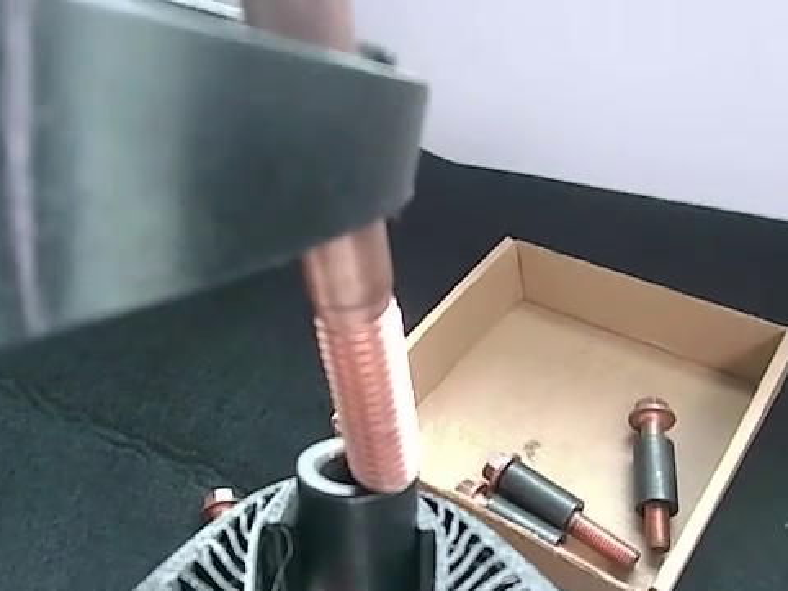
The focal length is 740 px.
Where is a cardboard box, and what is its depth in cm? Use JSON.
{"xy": [535, 359], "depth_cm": 39.8}
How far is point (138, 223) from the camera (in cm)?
6.4
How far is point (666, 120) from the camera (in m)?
0.44
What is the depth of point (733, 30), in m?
0.39
